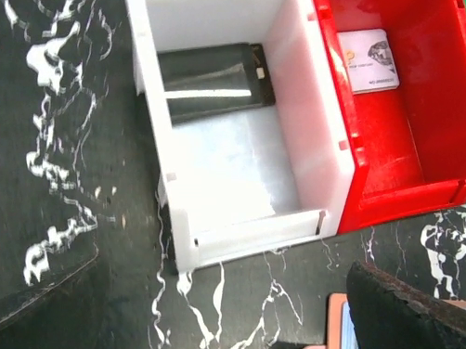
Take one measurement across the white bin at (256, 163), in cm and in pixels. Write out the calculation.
Physical size: about 11.9 cm
Edge pixels: (154, 131), (334, 89)
Apparent size = sqrt((334 - 154)^2 + (131 - 89)^2) = 185 px
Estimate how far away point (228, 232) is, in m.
0.27
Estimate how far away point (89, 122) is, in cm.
30.2
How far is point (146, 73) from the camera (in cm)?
23.6
